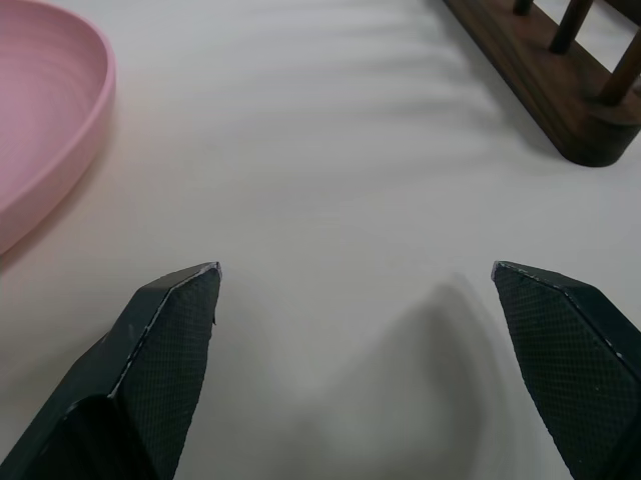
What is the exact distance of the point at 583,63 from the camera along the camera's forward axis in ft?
0.575

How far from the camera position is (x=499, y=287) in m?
0.096

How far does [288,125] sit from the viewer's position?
16.6cm

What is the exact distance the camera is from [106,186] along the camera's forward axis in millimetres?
140

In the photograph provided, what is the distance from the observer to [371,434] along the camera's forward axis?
0.094 meters

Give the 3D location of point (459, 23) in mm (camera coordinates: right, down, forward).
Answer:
(86, -136, 242)

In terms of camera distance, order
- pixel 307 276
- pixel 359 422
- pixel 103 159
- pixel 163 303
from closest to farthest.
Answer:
pixel 163 303 → pixel 359 422 → pixel 307 276 → pixel 103 159

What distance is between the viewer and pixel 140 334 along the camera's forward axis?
6.3 centimetres

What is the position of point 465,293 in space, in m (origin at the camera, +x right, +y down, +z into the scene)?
(0.043, 0.015, 0.117)

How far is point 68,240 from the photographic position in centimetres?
12.5

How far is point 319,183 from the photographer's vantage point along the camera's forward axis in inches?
5.67

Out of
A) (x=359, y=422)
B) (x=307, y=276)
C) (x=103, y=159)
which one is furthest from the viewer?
(x=103, y=159)

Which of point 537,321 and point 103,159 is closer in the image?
point 537,321

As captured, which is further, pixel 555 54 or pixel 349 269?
pixel 555 54

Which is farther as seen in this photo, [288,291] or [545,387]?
[288,291]

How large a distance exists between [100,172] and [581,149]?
0.612ft

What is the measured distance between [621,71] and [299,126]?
124 millimetres

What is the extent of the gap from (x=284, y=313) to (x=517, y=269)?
0.061 m

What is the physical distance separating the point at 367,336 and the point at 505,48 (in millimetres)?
172

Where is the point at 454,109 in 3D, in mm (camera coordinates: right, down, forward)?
(61, -61, 179)

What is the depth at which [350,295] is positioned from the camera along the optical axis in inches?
4.60

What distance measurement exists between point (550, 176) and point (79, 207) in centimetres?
17.4

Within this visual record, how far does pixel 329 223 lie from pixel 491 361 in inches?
2.51
